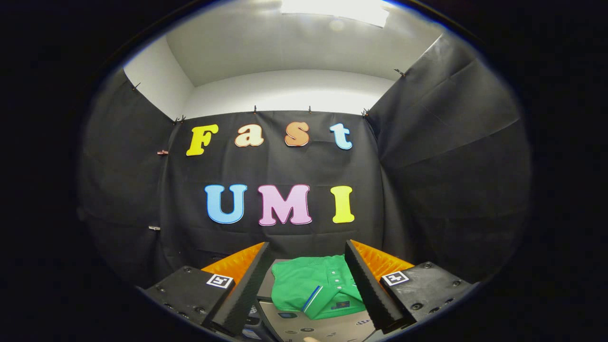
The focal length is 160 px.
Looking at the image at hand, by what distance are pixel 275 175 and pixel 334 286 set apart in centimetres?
90.4

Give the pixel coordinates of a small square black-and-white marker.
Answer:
(220,280)

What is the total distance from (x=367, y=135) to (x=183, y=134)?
1.687 m

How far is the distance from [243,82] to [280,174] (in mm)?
1902

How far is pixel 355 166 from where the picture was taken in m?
1.171

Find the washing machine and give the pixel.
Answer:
(327, 327)

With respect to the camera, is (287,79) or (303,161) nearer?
(303,161)

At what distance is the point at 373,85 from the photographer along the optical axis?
1.952 meters

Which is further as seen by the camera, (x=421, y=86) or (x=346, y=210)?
(x=346, y=210)

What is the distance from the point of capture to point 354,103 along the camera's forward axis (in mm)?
1708

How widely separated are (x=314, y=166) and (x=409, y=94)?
889 mm

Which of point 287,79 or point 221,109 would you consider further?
point 287,79

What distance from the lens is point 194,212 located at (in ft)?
2.867

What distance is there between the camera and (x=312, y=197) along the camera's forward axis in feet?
3.530

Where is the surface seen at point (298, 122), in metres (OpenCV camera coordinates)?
(-0.086, -0.538, 1.258)

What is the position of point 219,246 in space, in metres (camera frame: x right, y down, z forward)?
(-0.603, 0.538, 0.838)

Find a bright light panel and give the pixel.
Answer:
(339, 9)

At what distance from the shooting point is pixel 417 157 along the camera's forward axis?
2.406 feet

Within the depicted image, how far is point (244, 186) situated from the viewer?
3.357 feet

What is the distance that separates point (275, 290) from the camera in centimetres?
30.8

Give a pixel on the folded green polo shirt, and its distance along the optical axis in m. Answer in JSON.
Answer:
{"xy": [308, 285], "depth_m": 0.326}
